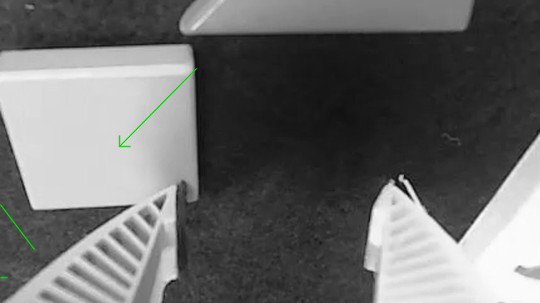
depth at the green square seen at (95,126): 4in
